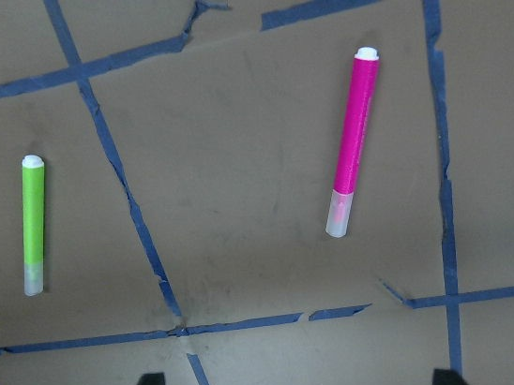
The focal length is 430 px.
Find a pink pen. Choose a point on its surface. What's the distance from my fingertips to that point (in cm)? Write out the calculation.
Where the fingertips would meet: pixel (297, 384), depth ≈ 16.0 cm
Pink pen: pixel (366, 65), depth ≈ 27.2 cm
Ahead = object depth - fingertip depth = 27.2 - 16.0 = 11.2 cm
Right of the fingertips ≈ 5.1 cm
Down from the fingertips ≈ -15.9 cm
Distance = √(ahead² + right² + down²) = √(11.2² + 5.1² + (-15.9)²) = 20.1 cm
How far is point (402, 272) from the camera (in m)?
0.349
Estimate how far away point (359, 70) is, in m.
0.275
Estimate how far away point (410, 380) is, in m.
0.399
